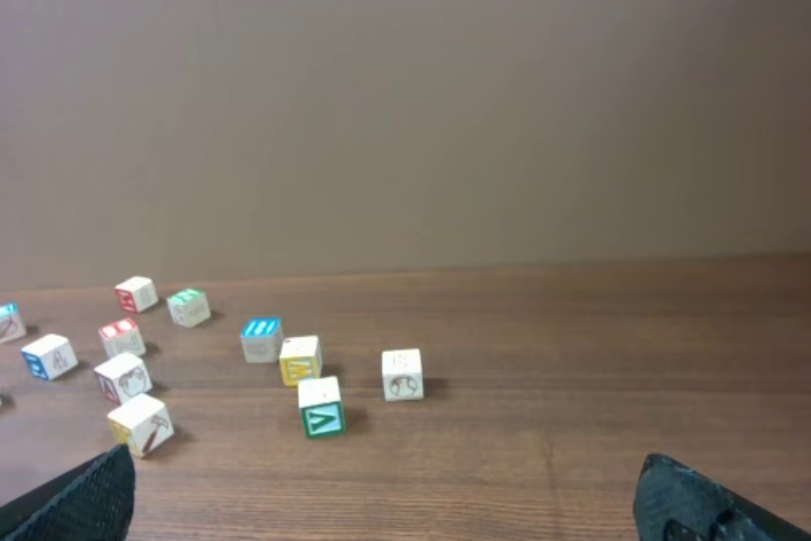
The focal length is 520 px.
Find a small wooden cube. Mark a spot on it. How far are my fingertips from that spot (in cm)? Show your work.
Where the fingertips would meet: pixel (384, 478), depth ≈ 9.5 cm
Small wooden cube: pixel (142, 424), depth ≈ 36.8 cm
Ahead = object depth - fingertip depth = 36.8 - 9.5 = 27.3 cm
Right of the fingertips ≈ -17.2 cm
Down from the fingertips ≈ 6.3 cm
Total distance = sqrt(ahead^2 + right^2 + down^2) = sqrt(27.3^2 + (-17.2)^2 + 6.3^2) = 32.9 cm
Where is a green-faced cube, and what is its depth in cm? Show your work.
Position in the image: (320, 406)
Edges: (316, 380), (326, 435)
Size in the image = sqrt((326 - 316)^2 + (435 - 380)^2) = 56 px
Real size ≈ 4.0 cm
Distance from the camera = focal length * real size / size in the image = 520 * 4.0 / 56 = 37.1 cm
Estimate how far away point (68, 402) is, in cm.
44.6
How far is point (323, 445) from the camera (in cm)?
37.0
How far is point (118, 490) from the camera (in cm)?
9.0
